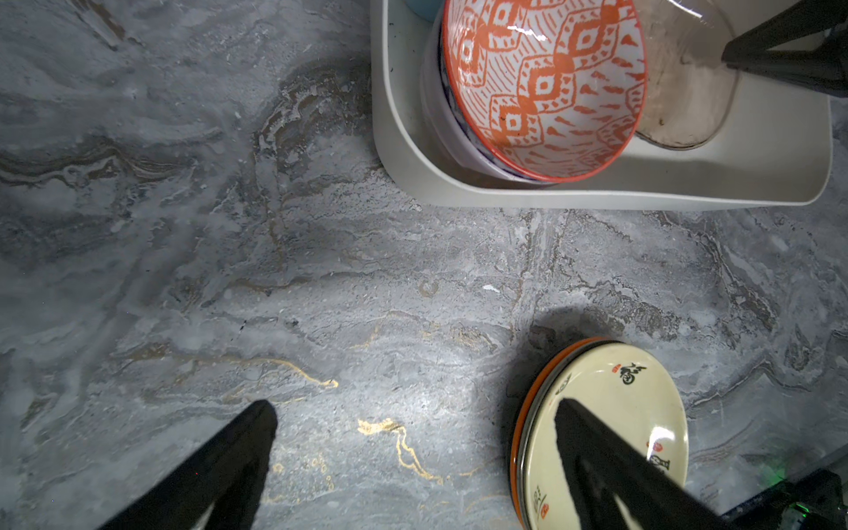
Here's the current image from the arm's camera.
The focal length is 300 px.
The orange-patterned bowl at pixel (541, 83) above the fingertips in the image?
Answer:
Yes.
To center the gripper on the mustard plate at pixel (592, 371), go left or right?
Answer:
For the mustard plate at pixel (592, 371), it's right.
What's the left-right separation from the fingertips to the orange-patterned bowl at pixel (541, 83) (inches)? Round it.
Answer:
For the orange-patterned bowl at pixel (541, 83): 3in to the right.
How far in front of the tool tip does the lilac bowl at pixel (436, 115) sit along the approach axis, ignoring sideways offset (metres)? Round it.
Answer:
0.10m ahead.
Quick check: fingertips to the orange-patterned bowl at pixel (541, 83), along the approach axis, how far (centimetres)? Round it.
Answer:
Around 15cm forward.
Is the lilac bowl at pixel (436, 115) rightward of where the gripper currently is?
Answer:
yes
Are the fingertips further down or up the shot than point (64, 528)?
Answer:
In the shot, the fingertips appear further up.
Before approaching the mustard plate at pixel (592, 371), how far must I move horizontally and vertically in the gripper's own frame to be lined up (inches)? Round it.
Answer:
Aligning the claw with the mustard plate at pixel (592, 371) in the gripper's own frame takes 5in to the right and 3in down.
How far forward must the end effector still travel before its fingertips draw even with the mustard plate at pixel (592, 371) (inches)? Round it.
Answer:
Roughly 4in ahead of the tips.
